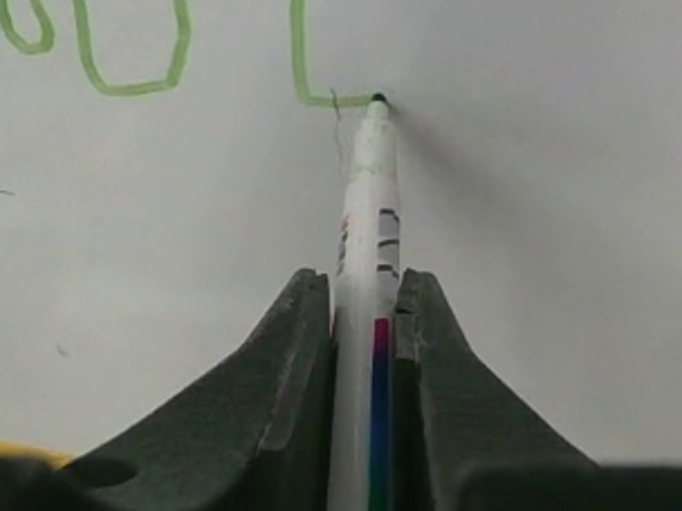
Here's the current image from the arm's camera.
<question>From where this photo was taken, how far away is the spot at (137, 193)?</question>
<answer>0.233 meters</answer>
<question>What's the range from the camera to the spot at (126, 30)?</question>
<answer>0.202 meters</answer>
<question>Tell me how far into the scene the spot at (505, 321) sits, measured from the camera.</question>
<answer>0.232 meters</answer>
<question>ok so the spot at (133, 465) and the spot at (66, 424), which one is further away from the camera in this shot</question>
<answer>the spot at (66, 424)</answer>
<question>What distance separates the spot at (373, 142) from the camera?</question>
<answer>0.187 meters</answer>
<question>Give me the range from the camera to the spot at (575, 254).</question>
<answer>0.212 meters</answer>
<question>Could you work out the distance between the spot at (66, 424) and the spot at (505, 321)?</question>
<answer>0.147 meters</answer>
